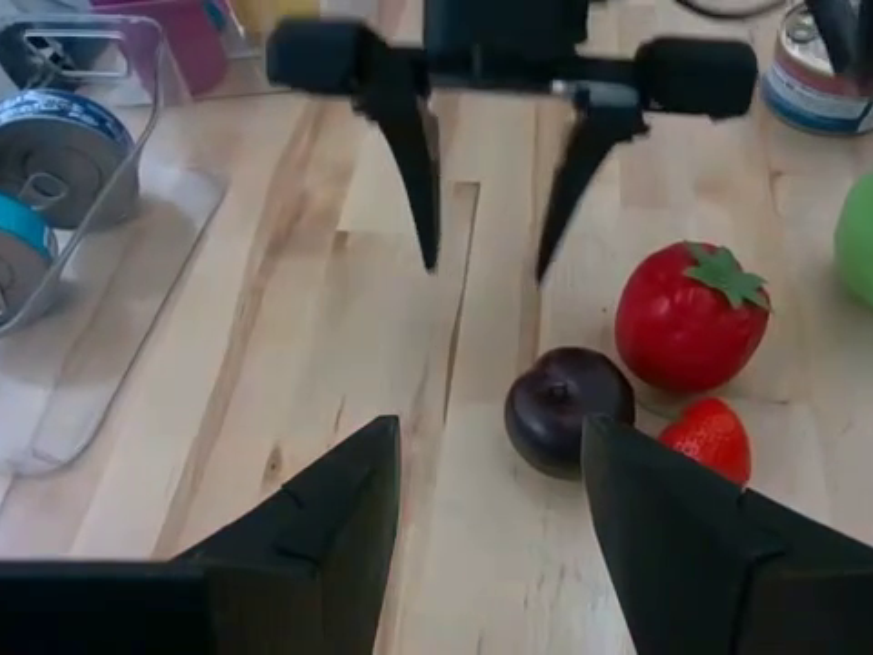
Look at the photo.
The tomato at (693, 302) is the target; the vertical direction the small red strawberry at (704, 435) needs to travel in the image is up.
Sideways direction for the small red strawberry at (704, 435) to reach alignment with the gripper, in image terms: left.
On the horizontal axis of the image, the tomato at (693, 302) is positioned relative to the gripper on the right.
